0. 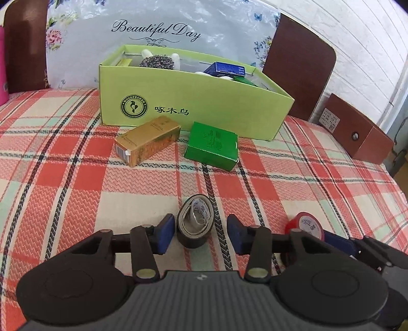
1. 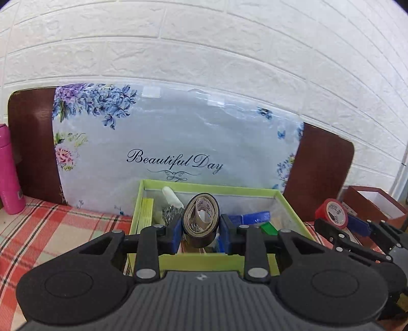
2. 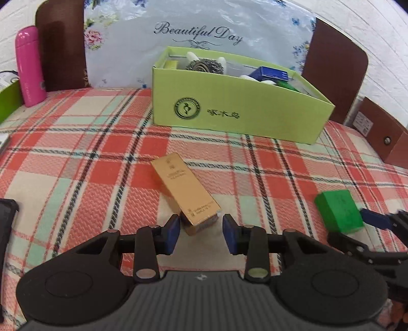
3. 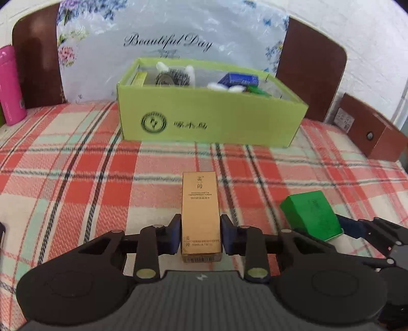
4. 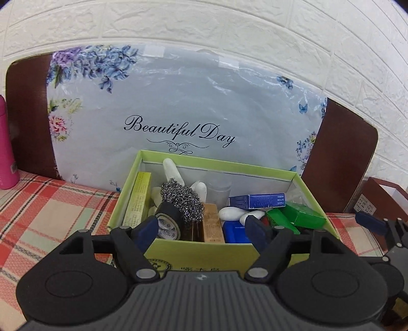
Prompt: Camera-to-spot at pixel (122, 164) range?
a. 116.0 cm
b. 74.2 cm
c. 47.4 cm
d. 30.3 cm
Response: d

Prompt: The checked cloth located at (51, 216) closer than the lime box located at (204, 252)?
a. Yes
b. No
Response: b

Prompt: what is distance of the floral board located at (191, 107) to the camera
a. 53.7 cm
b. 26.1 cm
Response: b

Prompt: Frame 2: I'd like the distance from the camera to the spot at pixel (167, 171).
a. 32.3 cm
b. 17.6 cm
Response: b

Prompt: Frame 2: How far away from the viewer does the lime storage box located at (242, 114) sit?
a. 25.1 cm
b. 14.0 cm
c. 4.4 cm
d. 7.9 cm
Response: a

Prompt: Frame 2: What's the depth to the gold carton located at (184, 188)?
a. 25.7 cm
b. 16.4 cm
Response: b

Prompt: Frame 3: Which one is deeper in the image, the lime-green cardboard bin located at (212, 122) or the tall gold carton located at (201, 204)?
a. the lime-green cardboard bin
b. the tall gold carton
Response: a

